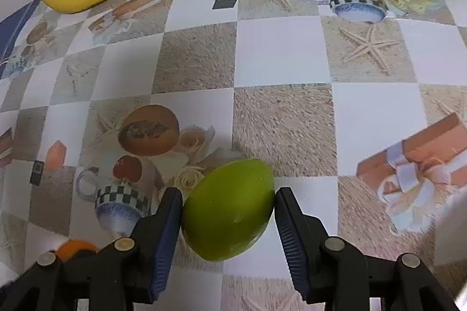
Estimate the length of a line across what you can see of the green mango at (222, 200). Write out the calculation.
True size: about 3.8 cm
Edge pixels: (201, 179), (259, 237)
Apparent size = sqrt((259 - 201)^2 + (237 - 179)^2) = 82 px
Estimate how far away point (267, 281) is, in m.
0.134
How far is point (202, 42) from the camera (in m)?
0.206
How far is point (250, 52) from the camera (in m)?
0.190
